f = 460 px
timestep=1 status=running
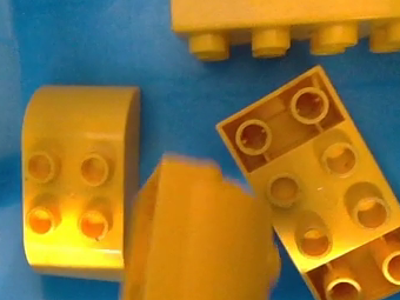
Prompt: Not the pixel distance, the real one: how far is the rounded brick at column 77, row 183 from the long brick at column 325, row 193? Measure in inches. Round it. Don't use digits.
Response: three inches

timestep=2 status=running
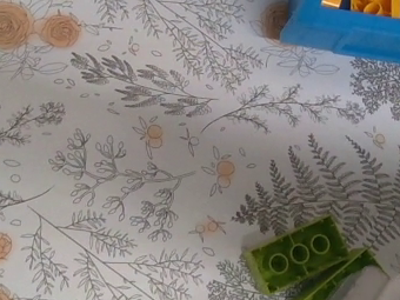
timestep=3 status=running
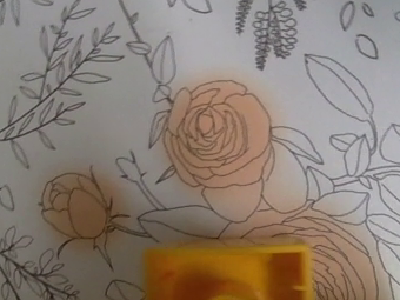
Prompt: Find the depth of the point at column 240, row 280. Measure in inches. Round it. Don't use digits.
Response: three inches

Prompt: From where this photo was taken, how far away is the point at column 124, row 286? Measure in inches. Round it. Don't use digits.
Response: four inches

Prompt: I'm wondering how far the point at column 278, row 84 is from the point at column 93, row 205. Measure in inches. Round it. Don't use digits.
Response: two inches

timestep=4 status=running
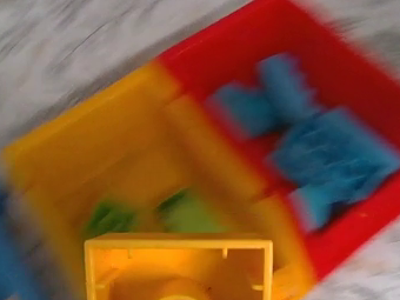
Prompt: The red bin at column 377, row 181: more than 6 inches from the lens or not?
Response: yep

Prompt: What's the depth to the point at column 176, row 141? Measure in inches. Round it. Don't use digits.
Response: thirteen inches

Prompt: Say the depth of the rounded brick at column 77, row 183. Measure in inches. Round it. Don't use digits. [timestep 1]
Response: five inches

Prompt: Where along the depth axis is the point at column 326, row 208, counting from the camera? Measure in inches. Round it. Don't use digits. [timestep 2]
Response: thirteen inches

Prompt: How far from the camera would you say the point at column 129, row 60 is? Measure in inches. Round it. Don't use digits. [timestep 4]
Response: seventeen inches

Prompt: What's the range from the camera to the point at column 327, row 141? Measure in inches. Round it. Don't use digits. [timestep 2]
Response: fourteen inches

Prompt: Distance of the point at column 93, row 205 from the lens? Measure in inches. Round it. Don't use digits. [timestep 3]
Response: four inches

